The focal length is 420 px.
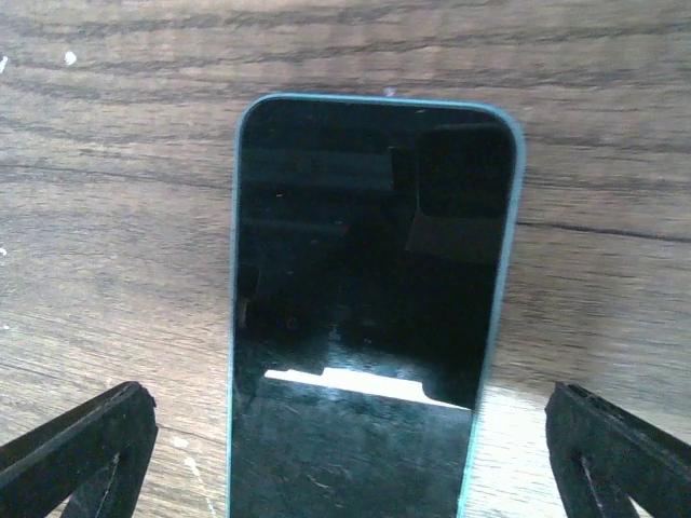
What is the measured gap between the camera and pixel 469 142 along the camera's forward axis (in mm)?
98

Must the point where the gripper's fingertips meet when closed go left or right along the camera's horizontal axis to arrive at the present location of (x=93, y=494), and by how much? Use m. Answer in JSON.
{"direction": "left", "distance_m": 0.049}

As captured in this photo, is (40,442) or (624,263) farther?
(624,263)

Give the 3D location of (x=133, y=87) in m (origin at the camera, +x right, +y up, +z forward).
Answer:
(-0.062, 0.050, 0.122)

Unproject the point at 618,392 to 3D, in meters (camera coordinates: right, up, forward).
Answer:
(0.071, -0.034, 0.107)

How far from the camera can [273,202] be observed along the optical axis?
0.113 m

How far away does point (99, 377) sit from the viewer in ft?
0.490

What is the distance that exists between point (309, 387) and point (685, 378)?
96 millimetres

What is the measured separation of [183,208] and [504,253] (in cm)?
9.2

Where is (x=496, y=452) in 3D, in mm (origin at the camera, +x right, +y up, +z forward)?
(43, -55, 119)

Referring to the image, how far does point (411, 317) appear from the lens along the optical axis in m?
0.110

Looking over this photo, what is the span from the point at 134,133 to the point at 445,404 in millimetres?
119

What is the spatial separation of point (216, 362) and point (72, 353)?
5.8 cm

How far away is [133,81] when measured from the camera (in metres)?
0.122

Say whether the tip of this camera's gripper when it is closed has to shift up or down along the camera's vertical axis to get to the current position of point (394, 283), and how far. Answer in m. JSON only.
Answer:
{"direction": "up", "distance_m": 0.028}

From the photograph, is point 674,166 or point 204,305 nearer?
point 674,166

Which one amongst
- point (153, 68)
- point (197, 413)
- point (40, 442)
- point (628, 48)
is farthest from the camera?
point (197, 413)

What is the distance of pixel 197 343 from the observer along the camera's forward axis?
13.6 centimetres

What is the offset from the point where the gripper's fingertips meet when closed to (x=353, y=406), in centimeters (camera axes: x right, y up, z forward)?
(0.1, -0.7, 2.4)

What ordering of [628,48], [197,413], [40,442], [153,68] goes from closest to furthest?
[40,442], [628,48], [153,68], [197,413]

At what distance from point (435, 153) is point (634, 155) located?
4.5 cm

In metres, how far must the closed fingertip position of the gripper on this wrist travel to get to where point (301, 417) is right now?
0.034

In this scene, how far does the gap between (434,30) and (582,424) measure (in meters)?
0.092

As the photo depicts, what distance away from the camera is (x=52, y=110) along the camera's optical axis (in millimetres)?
131

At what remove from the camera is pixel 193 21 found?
0.114 metres

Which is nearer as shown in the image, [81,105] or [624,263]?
[624,263]

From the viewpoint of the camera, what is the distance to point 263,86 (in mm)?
113
